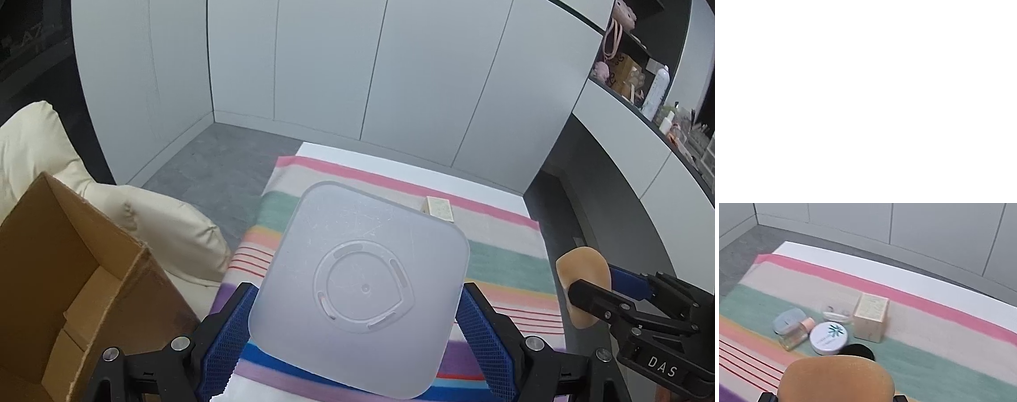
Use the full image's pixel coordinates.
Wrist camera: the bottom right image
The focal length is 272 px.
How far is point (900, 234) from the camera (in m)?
1.17
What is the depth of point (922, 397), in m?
0.35
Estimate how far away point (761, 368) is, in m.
0.39
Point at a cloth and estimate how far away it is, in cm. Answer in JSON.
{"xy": [940, 370], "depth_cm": 37.3}
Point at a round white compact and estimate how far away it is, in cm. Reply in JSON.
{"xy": [830, 338], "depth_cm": 40.4}
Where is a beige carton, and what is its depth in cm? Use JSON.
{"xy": [871, 317], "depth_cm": 38.0}
